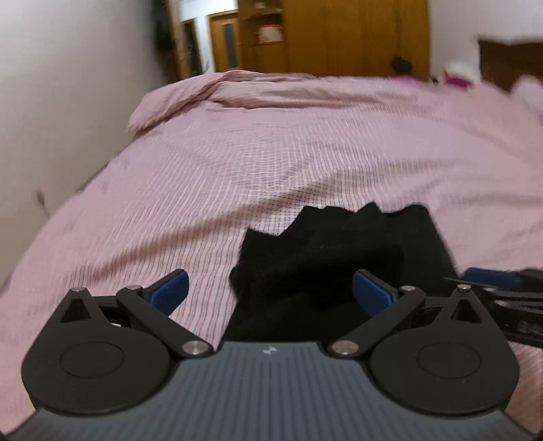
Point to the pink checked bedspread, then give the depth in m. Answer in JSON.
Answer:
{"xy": [272, 153], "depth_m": 0.522}

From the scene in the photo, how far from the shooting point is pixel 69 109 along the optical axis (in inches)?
44.30

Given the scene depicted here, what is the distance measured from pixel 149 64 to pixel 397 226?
263.4cm

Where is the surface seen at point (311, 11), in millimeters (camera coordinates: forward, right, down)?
(1938, 385, -2131)

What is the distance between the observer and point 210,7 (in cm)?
268.1

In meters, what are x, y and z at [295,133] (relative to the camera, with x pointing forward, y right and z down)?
(0.606, 0.055, -0.214)

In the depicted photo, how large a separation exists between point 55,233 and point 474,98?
1784 millimetres

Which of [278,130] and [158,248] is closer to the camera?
[158,248]

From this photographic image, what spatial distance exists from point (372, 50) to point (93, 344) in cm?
303.6

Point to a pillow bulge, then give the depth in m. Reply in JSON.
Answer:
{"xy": [163, 109], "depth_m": 0.806}

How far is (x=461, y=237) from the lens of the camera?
0.30m

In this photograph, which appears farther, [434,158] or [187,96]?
[187,96]

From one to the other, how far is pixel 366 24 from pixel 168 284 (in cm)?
302.3

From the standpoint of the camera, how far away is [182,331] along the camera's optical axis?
69 mm

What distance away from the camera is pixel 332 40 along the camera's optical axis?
2126mm

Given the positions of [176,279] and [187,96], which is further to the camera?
[187,96]

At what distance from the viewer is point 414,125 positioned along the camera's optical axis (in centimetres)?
64.2

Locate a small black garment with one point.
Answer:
[322,251]

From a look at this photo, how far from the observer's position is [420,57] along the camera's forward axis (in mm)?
2148

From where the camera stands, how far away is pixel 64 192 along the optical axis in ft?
3.94
